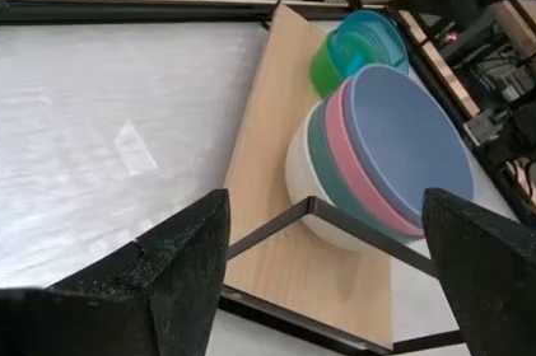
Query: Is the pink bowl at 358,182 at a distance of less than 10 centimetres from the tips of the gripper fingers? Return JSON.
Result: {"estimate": false}
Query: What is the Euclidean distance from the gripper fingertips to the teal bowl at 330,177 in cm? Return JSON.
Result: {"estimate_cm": 20.1}
